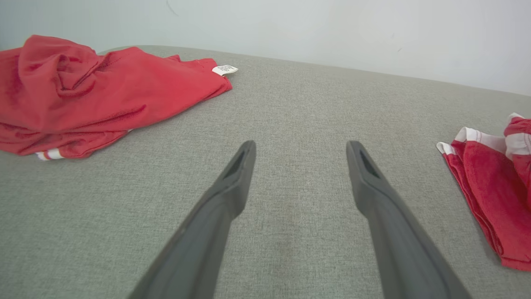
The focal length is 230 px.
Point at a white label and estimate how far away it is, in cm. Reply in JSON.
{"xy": [224, 70], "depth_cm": 33.2}
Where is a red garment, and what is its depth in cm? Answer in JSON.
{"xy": [79, 95], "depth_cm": 21.2}
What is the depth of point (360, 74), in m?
0.43
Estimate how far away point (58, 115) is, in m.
0.19
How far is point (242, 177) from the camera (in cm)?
8.9
